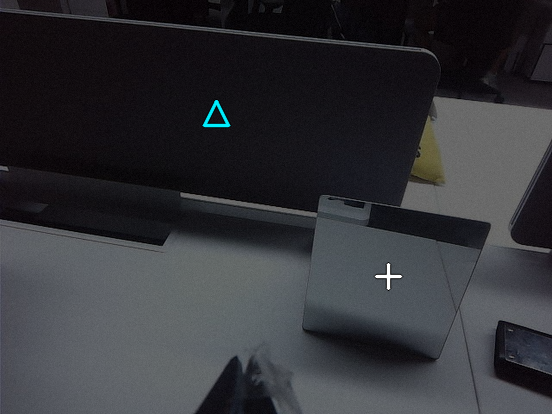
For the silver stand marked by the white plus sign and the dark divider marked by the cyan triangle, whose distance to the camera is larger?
the dark divider
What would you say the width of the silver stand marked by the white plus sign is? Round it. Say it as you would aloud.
eight inches
